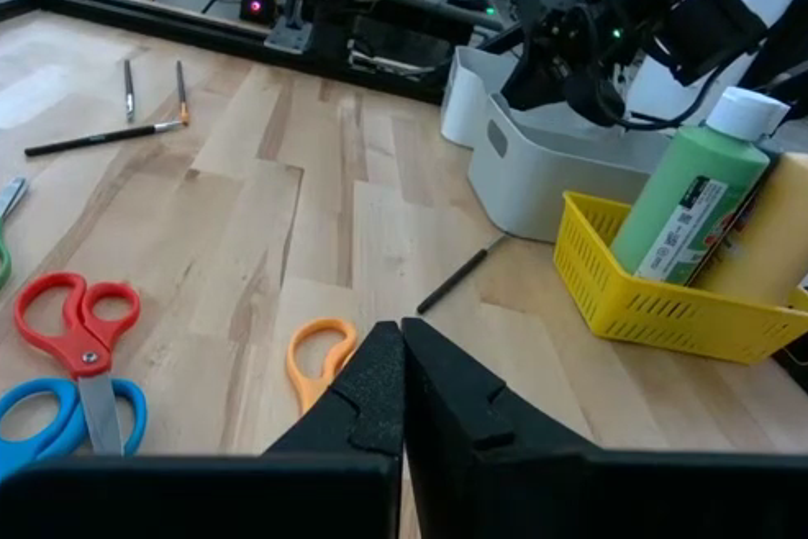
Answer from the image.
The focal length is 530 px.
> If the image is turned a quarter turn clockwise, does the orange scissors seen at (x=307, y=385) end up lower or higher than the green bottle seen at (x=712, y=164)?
higher
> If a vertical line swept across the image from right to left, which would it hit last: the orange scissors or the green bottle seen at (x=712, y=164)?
the orange scissors
